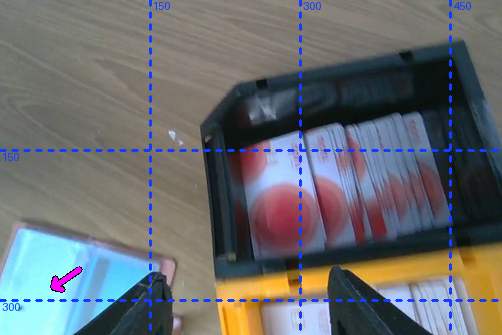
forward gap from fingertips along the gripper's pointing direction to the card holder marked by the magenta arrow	13.0 centimetres
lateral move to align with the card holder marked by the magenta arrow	left 16.3 centimetres
